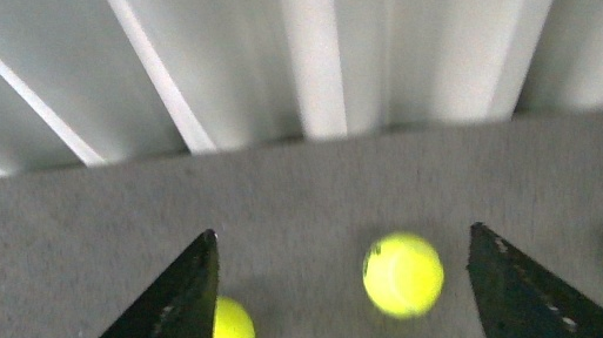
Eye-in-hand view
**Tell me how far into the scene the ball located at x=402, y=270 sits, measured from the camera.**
41.6 cm.

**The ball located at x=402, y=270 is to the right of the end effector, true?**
yes

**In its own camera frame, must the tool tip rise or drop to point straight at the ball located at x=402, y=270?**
It has to go down to point at the ball located at x=402, y=270.

